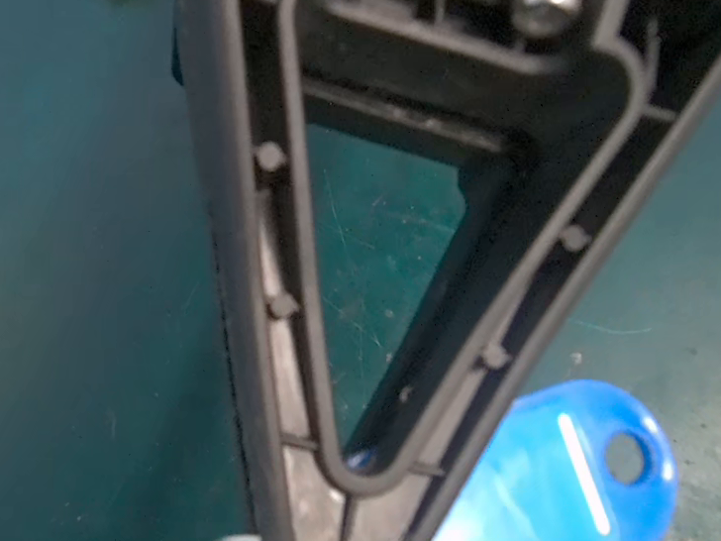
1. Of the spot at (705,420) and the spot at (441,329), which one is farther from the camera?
the spot at (705,420)
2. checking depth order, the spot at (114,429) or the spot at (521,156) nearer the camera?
the spot at (521,156)
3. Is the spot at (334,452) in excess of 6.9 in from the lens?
no
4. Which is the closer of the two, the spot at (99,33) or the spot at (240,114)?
the spot at (240,114)
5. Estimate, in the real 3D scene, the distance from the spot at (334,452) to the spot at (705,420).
about 6.7 in
